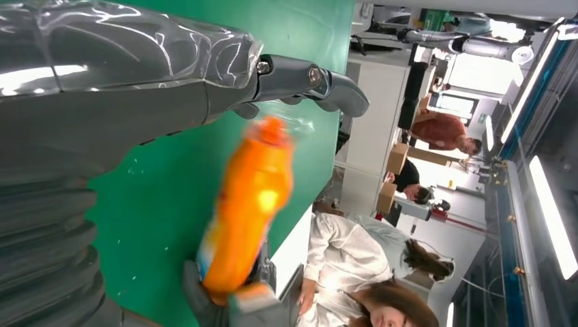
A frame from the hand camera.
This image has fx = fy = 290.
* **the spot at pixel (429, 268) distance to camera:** 6.6 feet
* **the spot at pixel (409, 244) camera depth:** 6.9 feet
